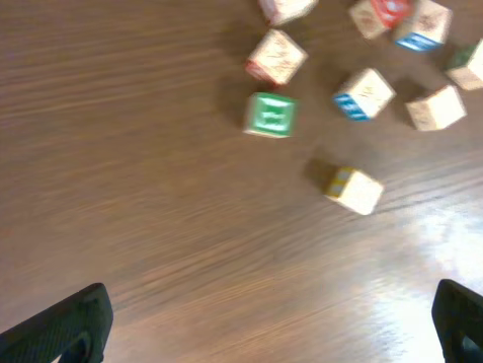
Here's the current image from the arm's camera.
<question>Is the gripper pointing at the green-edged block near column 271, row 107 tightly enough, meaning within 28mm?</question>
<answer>yes</answer>
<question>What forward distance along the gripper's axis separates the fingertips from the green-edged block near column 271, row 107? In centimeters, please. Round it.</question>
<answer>18cm from the fingertips.</answer>
